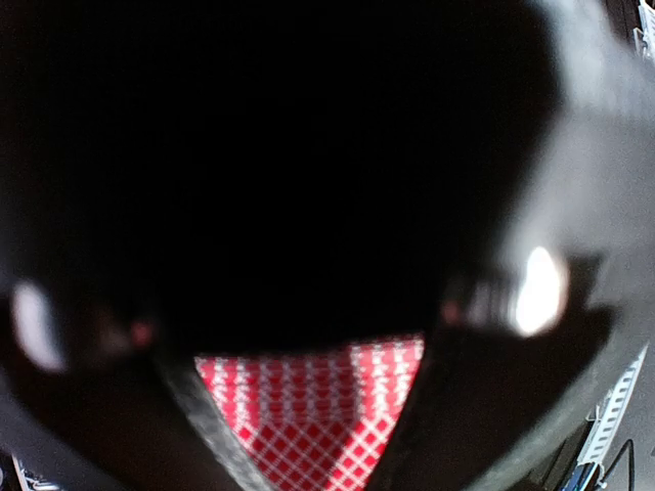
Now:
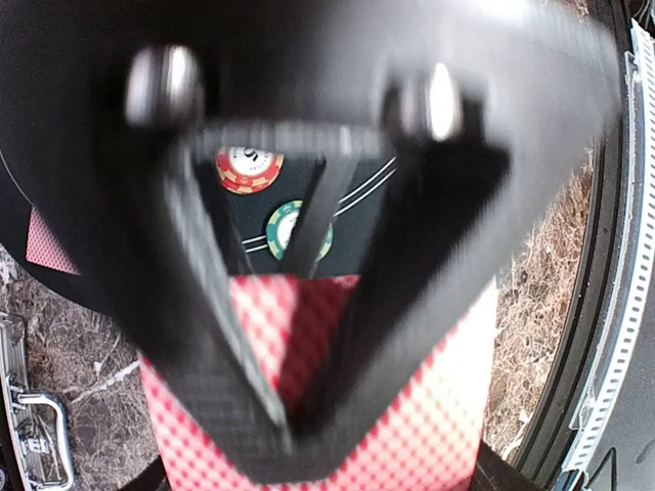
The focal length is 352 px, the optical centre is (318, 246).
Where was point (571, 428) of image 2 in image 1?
[587, 419]
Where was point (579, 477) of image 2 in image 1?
moved
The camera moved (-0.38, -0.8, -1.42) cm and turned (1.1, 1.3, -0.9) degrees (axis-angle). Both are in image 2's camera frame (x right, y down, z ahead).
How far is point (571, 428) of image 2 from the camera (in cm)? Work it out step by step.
Same point in image 1: (587, 419)
Lens distortion: too large to triangulate
Estimated depth ~ 24.9 cm
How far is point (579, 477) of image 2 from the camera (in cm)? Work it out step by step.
Same point in image 1: it moved, so can't triangulate
Estimated depth ~ 4.6 cm
